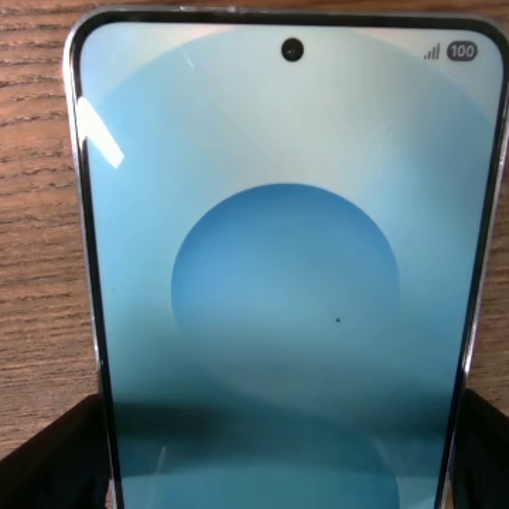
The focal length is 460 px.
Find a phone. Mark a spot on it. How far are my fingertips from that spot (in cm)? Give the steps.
Where the fingertips would meet: pixel (275, 417), depth ≈ 9.5 cm
Phone: pixel (289, 135), depth ≈ 7.2 cm
Ahead = object depth − fingertip depth = 7.2 − 9.5 = -2.3 cm
Right of the fingertips ≈ 0.2 cm
Down from the fingertips ≈ -5.2 cm
Straight-line distance = √(ahead² + right² + down²) = √((-2.3)² + 0.2² + (-5.2)²) = 5.7 cm
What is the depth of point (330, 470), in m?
0.09
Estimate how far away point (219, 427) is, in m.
0.09
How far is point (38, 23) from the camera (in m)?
0.08
